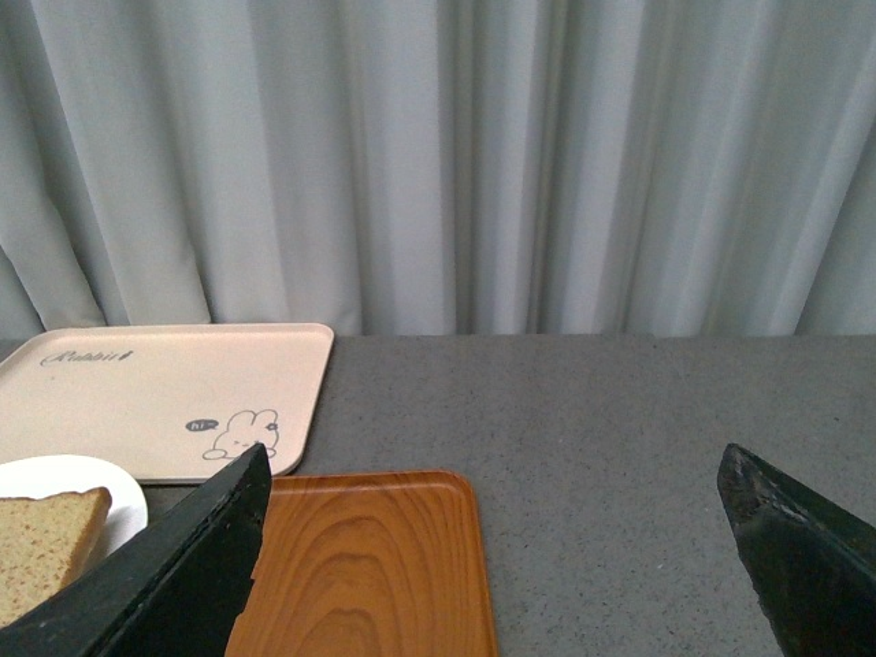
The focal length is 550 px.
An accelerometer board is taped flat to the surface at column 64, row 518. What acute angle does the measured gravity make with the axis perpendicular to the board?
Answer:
Roughly 12 degrees
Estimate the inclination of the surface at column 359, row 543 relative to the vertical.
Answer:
Roughly 89 degrees
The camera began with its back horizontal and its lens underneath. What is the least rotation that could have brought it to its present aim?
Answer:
Roughly 61 degrees
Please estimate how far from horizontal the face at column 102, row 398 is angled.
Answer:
Roughly 2 degrees
